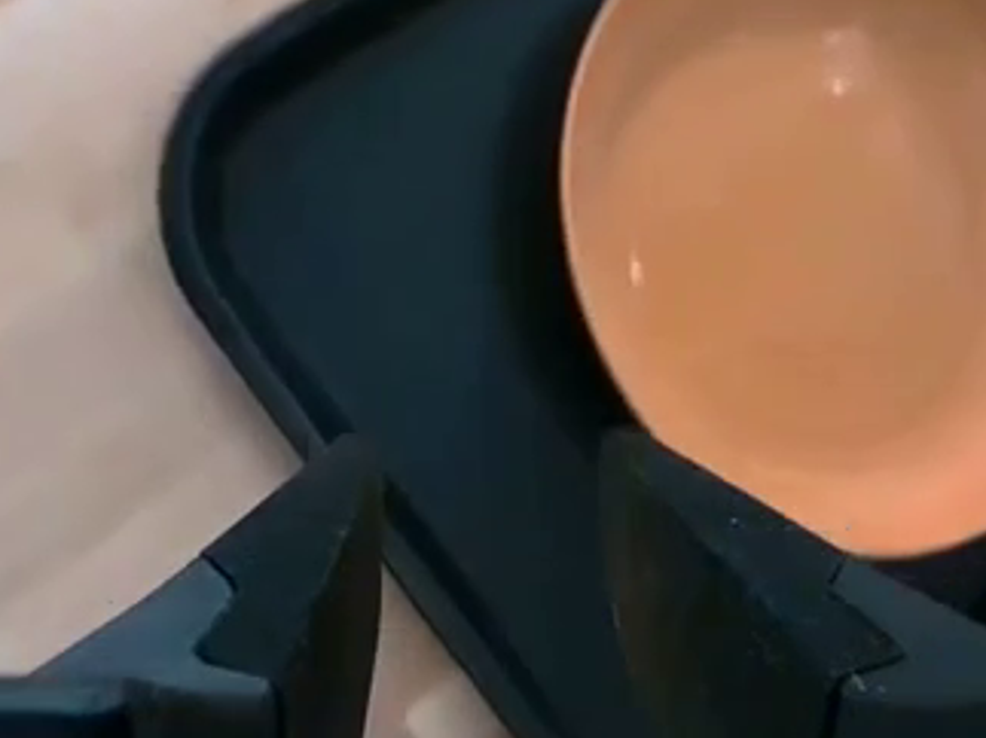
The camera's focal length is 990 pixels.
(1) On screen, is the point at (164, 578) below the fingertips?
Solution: Yes.
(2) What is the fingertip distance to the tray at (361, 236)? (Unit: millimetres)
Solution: Close to 239 millimetres.
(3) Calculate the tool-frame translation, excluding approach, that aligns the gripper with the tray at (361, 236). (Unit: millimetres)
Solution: Go 29 millimetres left and 38 millimetres down.
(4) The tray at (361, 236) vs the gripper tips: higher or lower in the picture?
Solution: The tray at (361, 236) is higher in the picture.
